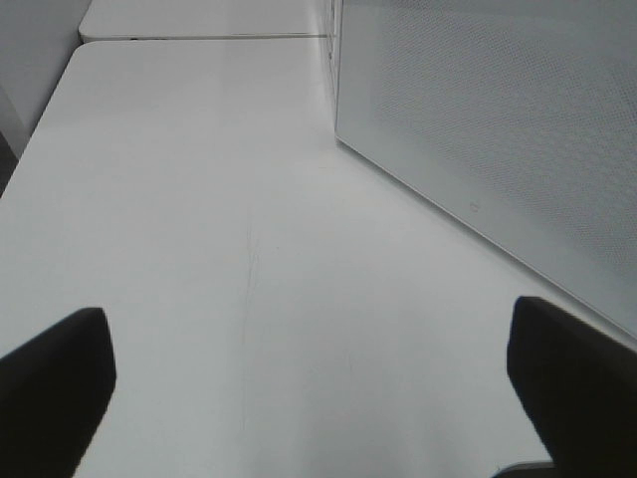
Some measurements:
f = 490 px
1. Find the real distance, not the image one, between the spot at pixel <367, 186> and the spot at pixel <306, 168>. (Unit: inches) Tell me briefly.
Best guess: 2.8 inches.
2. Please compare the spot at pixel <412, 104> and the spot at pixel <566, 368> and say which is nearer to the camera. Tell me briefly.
Looks like the spot at pixel <566, 368>.
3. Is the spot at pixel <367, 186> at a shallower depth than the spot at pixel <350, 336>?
no
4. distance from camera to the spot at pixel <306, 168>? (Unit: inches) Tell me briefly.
21.3 inches or so.
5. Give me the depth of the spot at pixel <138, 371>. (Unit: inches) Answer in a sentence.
I'd estimate 15.0 inches.
